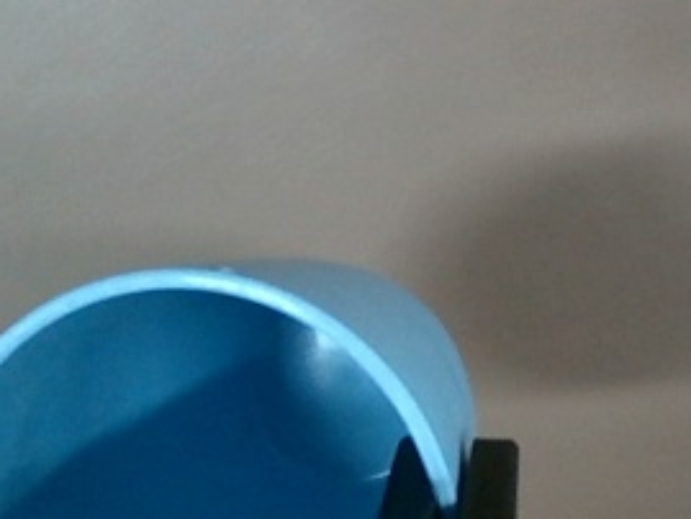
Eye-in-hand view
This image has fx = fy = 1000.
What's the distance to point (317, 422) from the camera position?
It's roughly 0.247m from the lens.
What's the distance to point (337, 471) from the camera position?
It's roughly 0.249m from the lens.
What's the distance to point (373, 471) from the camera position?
It's roughly 0.249m from the lens.
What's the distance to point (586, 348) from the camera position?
It's roughly 0.318m from the lens.
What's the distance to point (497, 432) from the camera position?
It's roughly 0.331m from the lens.
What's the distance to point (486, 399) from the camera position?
It's roughly 0.329m from the lens.
